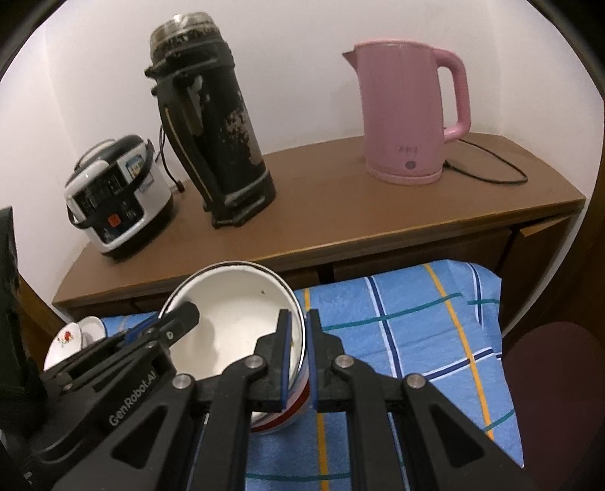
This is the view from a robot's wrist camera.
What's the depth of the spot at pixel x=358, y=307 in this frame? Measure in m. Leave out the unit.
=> 0.248
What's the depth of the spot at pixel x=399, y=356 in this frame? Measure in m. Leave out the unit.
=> 0.196
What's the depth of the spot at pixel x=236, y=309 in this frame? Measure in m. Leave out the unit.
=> 0.167
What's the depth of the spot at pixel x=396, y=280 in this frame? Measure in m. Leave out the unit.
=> 0.261
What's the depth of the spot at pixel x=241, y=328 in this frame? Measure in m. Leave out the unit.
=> 0.164
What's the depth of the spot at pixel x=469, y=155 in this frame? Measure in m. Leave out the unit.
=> 0.362
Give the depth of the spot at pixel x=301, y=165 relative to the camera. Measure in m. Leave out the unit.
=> 0.451
